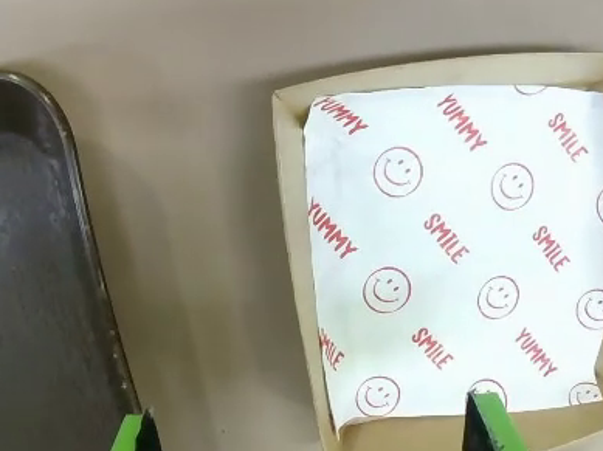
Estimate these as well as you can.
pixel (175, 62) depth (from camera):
18.4 centimeters
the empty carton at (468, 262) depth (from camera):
20.6 centimeters
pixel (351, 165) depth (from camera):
19.5 centimeters
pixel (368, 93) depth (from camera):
18.8 centimeters
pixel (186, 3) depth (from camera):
18.0 centimeters
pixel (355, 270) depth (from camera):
20.4 centimeters
